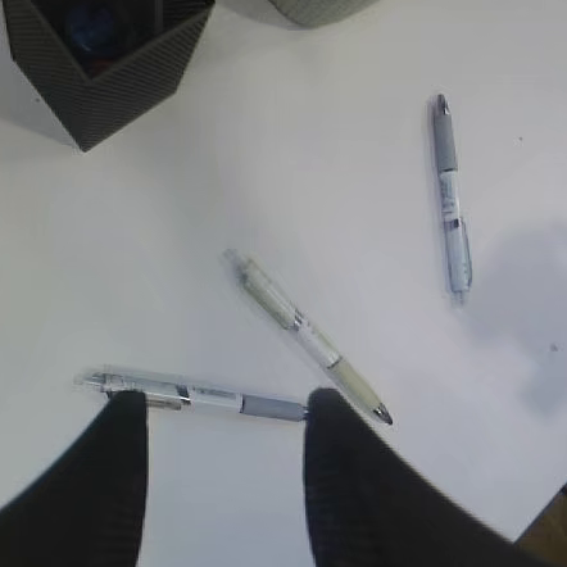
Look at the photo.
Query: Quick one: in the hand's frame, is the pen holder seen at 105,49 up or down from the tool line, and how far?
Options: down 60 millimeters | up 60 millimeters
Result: up 60 millimeters
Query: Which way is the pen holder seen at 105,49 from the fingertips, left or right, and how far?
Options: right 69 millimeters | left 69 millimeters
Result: left 69 millimeters
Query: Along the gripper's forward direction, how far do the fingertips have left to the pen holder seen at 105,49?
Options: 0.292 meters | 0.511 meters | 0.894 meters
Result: 0.292 meters
